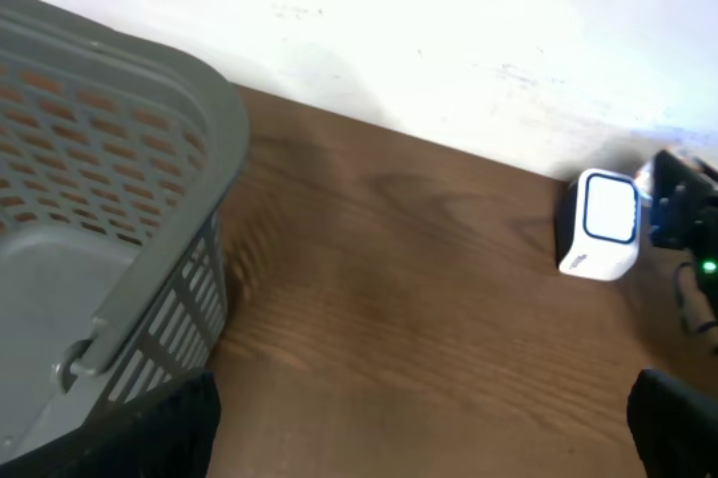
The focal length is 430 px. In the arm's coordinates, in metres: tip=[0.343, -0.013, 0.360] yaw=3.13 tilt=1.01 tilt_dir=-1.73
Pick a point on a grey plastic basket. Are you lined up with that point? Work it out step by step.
Grey plastic basket: at (120, 125)
Going straight down, the gripper lands at: (326, 469)
Offset right in the image ≈ -0.184 m
Offset up in the image ≈ 0.209 m
Image right, in the arm's axes = (cos(yaw), sin(yaw)) = (cos(3.13), sin(3.13)) = (-1.000, 0.012)
Image up, in the arm's axes = (-sin(yaw), cos(yaw)) = (-0.012, -1.000)
Move = offset right * image right + offset up * image up = -0.184 * (-1.000, 0.012) + 0.209 * (-0.012, -1.000) = (0.181, -0.211) m
Target = tip + move = (0.343, -0.013) + (0.181, -0.211) = (0.524, -0.224) m
Length of the move = sqrt(0.181^2 + (-0.211)^2) = 0.278 m
Lined up (within 0.02 m)? 0.278 >= 0.02, so no
